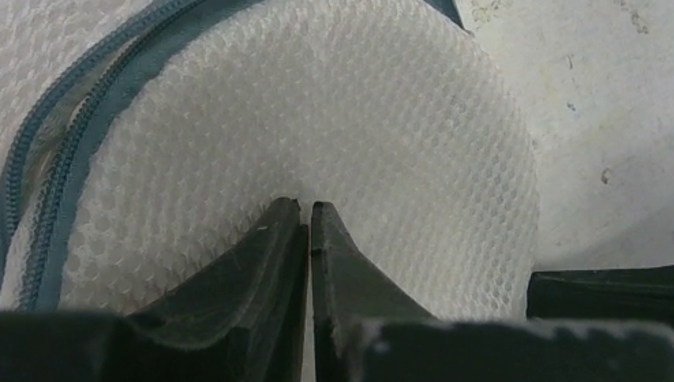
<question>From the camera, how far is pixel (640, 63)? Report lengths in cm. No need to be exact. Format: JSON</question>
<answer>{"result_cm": 23}</answer>
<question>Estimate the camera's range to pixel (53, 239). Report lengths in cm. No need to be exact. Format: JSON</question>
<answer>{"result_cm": 12}</answer>
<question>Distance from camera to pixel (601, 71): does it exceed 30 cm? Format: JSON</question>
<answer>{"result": false}</answer>
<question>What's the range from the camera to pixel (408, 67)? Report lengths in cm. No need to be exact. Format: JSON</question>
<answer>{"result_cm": 16}</answer>
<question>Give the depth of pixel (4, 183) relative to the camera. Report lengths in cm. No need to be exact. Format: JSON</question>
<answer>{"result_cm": 13}</answer>
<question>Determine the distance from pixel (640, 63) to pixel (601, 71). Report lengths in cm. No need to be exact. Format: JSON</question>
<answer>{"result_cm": 2}</answer>
